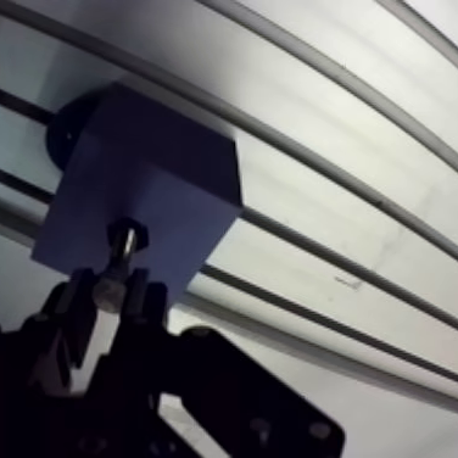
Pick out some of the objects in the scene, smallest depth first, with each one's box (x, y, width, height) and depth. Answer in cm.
- blue box: [32, 85, 210, 218]; 18.6 cm
- dark blue round object: [45, 90, 59, 82]; 23.9 cm

